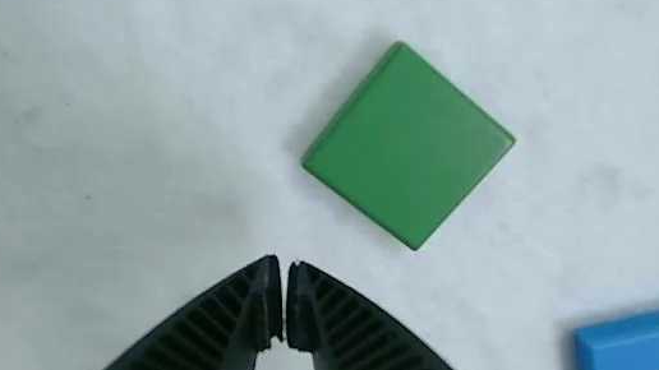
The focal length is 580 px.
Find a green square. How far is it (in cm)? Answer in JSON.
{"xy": [409, 146], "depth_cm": 13.6}
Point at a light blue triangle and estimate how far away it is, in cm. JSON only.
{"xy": [634, 365], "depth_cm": 15.5}
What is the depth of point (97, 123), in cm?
14.4
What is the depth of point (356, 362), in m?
0.098
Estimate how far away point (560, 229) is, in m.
0.150
